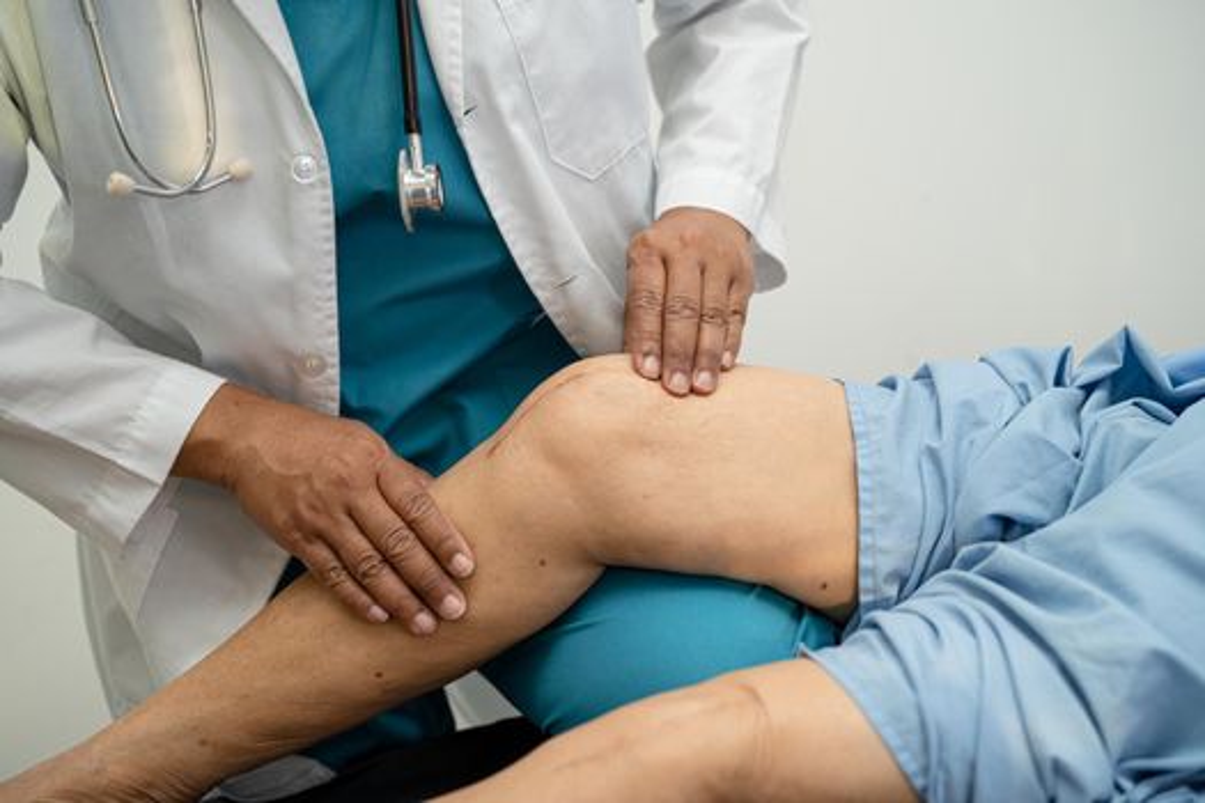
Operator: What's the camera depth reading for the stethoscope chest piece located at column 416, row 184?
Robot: 1065 millimetres
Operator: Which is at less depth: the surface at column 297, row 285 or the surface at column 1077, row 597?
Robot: The surface at column 1077, row 597
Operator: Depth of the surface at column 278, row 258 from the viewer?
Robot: 1114 millimetres
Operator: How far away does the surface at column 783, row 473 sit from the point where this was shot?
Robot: 1017 millimetres
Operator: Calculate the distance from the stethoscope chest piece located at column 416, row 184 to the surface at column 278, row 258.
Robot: 115 millimetres
